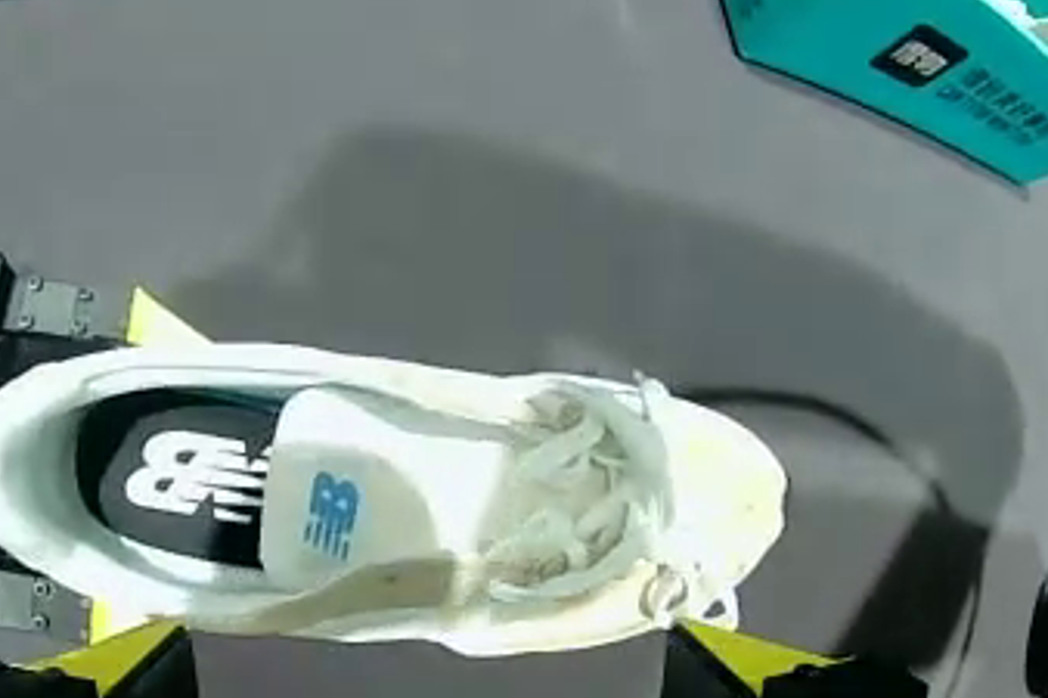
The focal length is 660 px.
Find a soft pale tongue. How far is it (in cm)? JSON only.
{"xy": [376, 476], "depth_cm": 19.7}
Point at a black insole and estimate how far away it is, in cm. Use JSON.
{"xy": [172, 457], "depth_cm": 20.8}
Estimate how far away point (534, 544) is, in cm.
20.5
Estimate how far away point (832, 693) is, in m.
0.07
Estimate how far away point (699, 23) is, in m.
0.33
